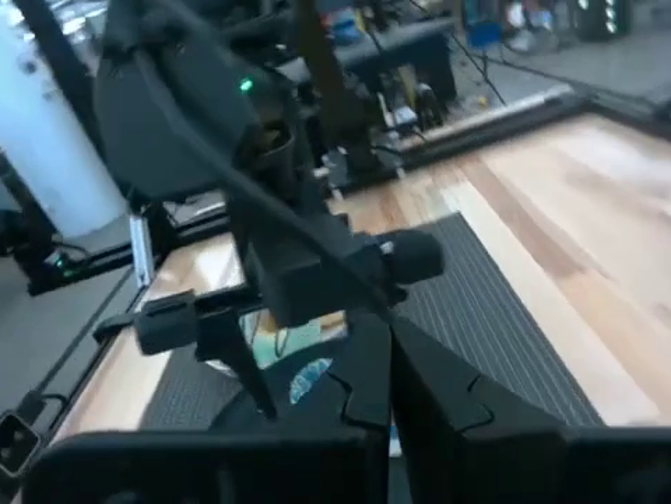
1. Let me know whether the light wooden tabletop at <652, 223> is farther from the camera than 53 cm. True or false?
false
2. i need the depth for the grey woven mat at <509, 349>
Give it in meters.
0.344 m
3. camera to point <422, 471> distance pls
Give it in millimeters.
76 mm
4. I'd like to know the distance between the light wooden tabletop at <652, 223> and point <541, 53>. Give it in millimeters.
4015 mm
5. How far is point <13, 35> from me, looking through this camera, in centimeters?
299.3 cm
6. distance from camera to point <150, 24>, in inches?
7.0 in
